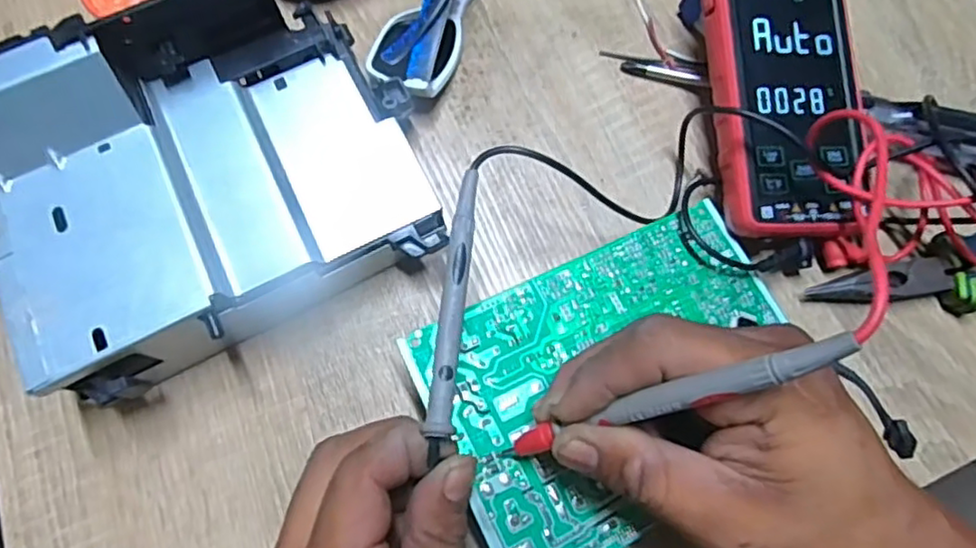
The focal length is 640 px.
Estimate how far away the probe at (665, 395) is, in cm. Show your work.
Endpoints: (514, 444), (859, 344)
Physical span ≈ 12.4 cm
Span in pixels = sqrt((859 - 514)^2 + (444 - 344)^2) = 359 px
Distance = focal length * physical span / span in pixels = 640 * 12.4 / 359 = 22.1 cm
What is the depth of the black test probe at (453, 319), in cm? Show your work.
Endpoints: (464, 174), (435, 466)
Physical span ≈ 12.0 cm
Span in pixels = sqrt((464 - 435)^2 + (466 - 174)^2) = 293 px
Distance = focal length * physical span / span in pixels = 640 * 12.0 / 293 = 26.2 cm
